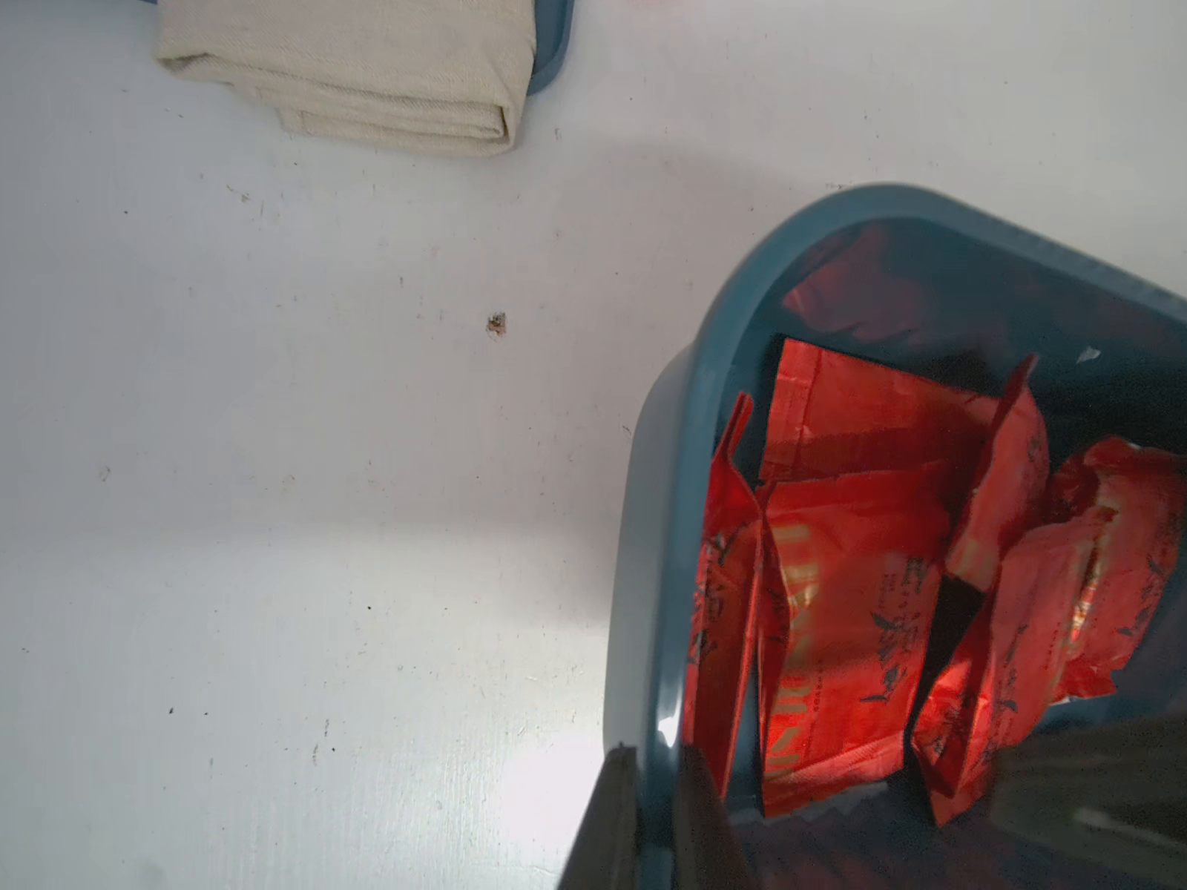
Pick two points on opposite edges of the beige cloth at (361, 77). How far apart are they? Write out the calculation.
Actual span ≈ 15.8 cm
Edge pixels: (182, 77), (529, 77)
Span in the image = 529 − 182 = 347 px
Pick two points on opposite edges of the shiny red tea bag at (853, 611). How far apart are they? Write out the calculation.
Actual span ≈ 9.8 cm
Edge pixels: (847, 788), (859, 473)
Span in the image = √((859 − 847)² + (788 − 473)²) = 315 px
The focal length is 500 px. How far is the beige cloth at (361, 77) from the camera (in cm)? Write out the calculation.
Depth = focal length × actual span / span in the image = 500 × 15.8 / 347 = 22.8 cm
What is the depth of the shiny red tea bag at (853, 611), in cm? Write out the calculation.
Depth = focal length × actual span / span in the image = 500 × 9.8 / 315 = 15.6 cm
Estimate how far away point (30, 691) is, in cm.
20.4
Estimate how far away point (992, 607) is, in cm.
15.2
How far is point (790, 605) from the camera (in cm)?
14.7
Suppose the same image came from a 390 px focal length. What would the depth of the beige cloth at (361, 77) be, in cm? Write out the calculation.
Depth = focal length × actual span / span in the image = 390 × 15.8 / 347 = 17.8 cm
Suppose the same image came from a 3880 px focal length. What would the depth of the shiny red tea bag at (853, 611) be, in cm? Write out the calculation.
Depth = focal length × actual span / span in the image = 3880 × 9.8 / 315 = 120.7 cm
